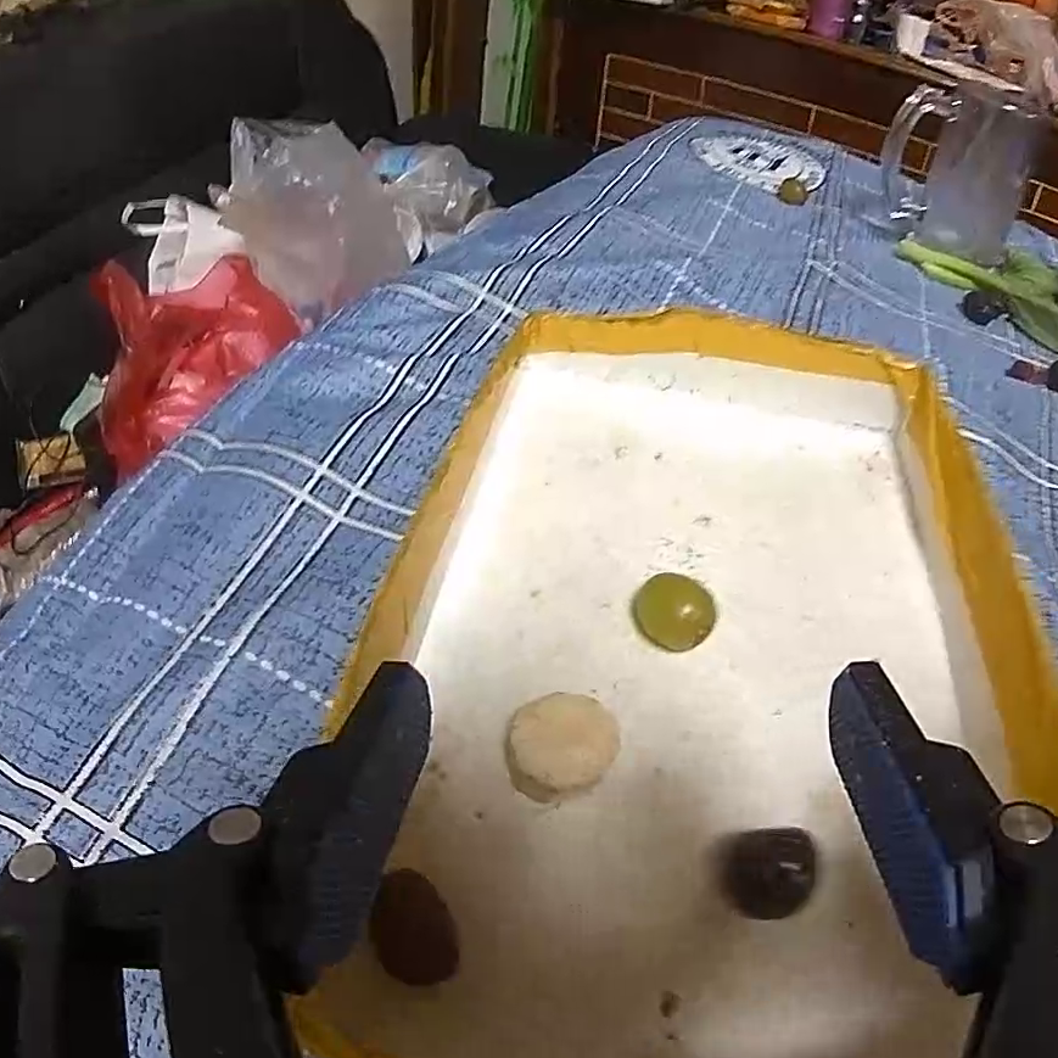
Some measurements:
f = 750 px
the way the tray seen at (975, 510) has to move sideways to be horizontally centred in the shot: left.
The side of the image the red date must move toward to reach the green grape is the right.
the depth move for the red date to reach the green grape, relative to the camera, is farther
from the camera's view, the pale slice is, relative to the tray seen at (975, 510), on the left.
For the red date versus the green grape in the camera frame, the vertical direction is down.
Relative to the red date, the tray seen at (975, 510) in camera depth is farther.
Sliding the red date over to the tray seen at (975, 510) would move it in the image in this vertical direction: up.
Considering only the image's vertical axis, the way the pale slice lies from the tray seen at (975, 510) is down.
